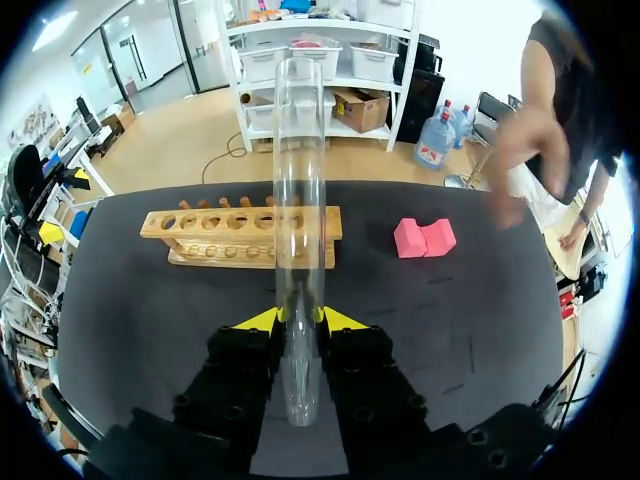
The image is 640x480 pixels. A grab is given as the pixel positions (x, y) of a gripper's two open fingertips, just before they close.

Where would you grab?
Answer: [[396, 253], [448, 254]]

